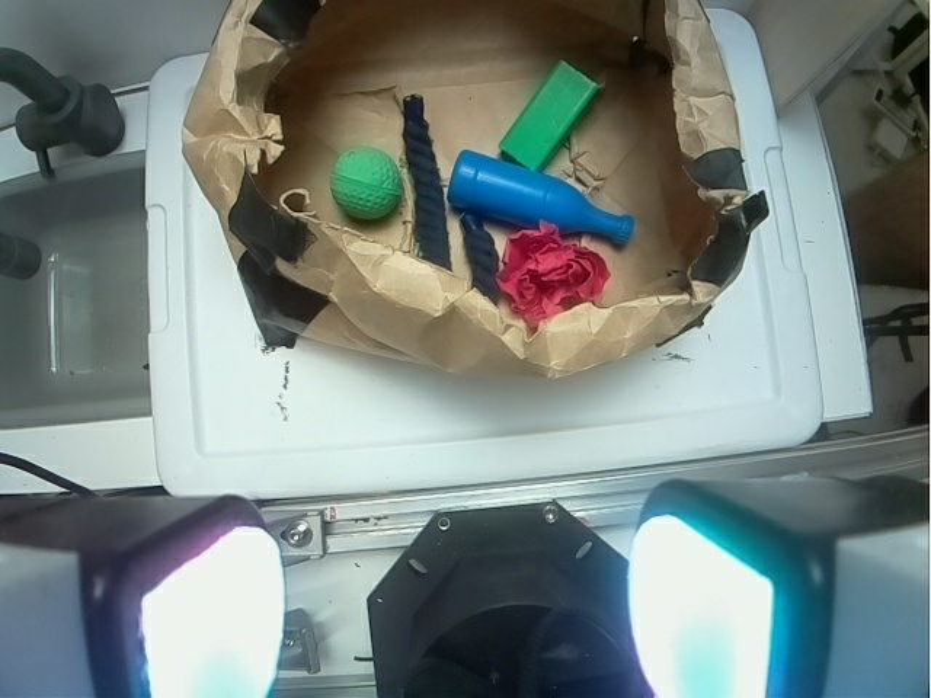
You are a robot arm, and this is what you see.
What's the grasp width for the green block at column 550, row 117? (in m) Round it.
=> roughly 0.03 m
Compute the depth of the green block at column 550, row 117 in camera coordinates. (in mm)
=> roughly 281 mm
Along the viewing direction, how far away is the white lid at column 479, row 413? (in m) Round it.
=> roughly 0.29 m
